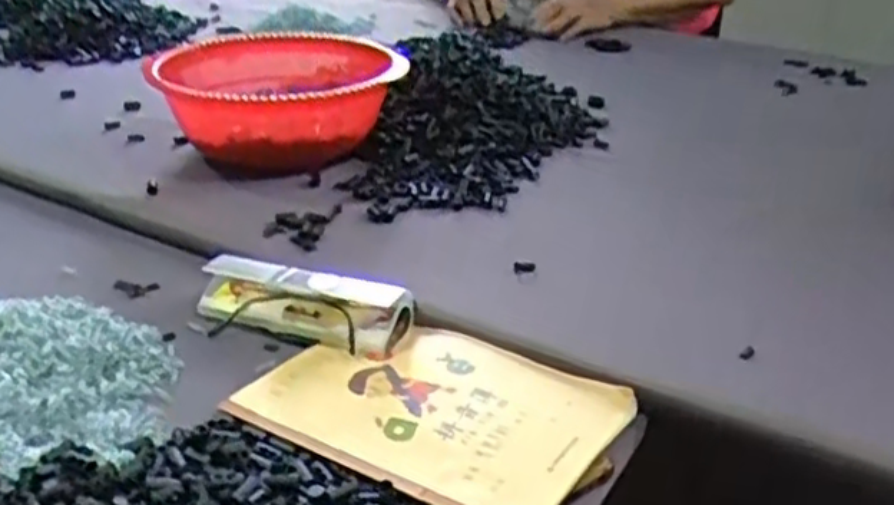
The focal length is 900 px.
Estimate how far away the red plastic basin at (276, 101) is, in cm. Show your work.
Edges: (141, 71), (409, 71)
Physical size ≈ 26.1 cm
Apparent size = 409 - 141 = 268 px
Distance = focal length * physical size / apparent size = 900 * 26.1 / 268 = 87.6 cm
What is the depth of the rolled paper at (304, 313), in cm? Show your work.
Edges: (206, 285), (412, 325)
Physical size ≈ 14.6 cm
Apparent size = sqrt((412 - 206)^2 + (325 - 285)^2) = 210 px
Distance = focal length * physical size / apparent size = 900 * 14.6 / 210 = 62.6 cm
